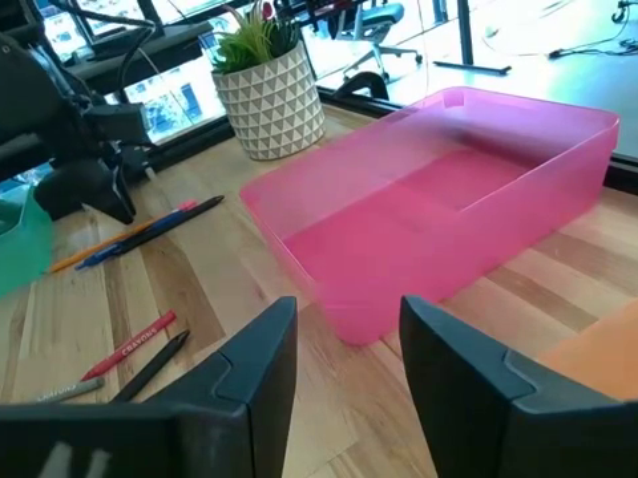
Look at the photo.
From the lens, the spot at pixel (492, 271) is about 31.7 cm away.
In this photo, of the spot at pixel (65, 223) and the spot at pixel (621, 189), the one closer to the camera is the spot at pixel (621, 189).
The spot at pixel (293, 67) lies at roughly 55.7 cm from the camera.
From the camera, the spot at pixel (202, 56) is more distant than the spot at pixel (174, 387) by 104.4 cm.
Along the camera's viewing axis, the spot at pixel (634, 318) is 17.6 cm out.
